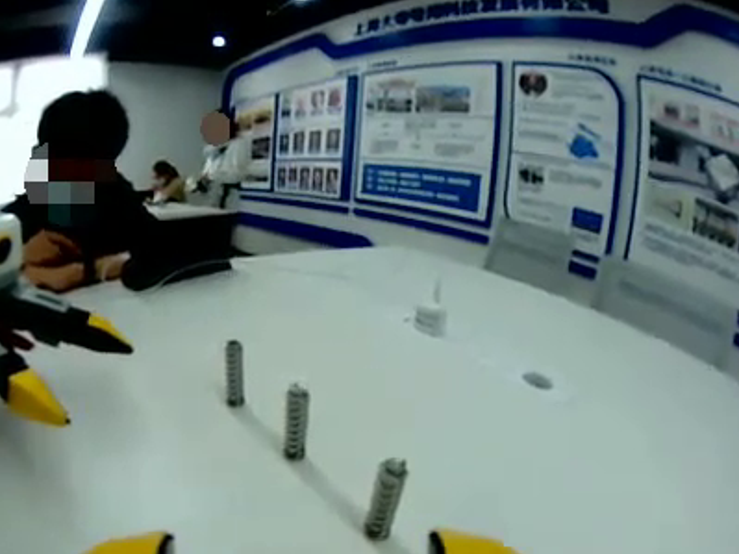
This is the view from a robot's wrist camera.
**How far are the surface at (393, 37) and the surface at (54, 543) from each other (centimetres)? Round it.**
316

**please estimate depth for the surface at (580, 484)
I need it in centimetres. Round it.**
25

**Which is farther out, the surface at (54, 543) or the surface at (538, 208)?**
surface at (538, 208)

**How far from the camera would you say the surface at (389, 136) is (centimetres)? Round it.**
275

